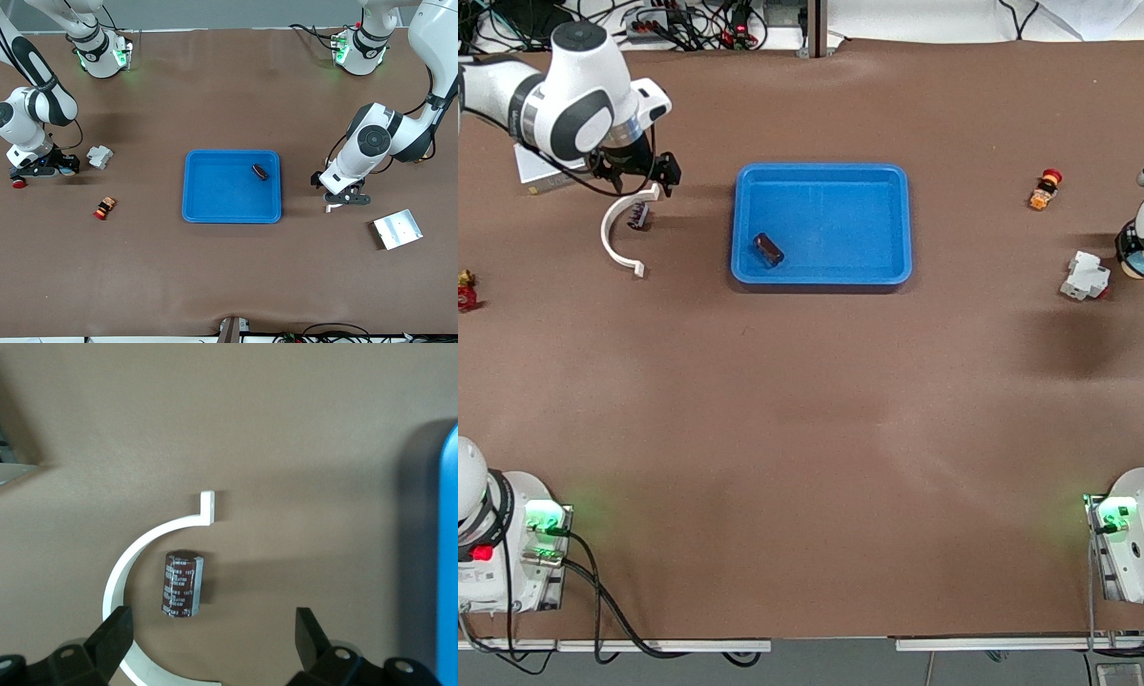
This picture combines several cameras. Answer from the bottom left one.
Prompt: L/R offset to the electrolytic capacitor at x=182, y=584 from the tips in inches?
Response: 1.0 inches to the left

Prompt: How far above or below the gripper's pointing line does the electrolytic capacitor at x=182, y=584 sit in the in-hand camera in inches?
Response: 0.3 inches up

Prompt: The electrolytic capacitor at x=182, y=584 — how far ahead of the fingertips along the approach axis in inches?
Response: 1.7 inches

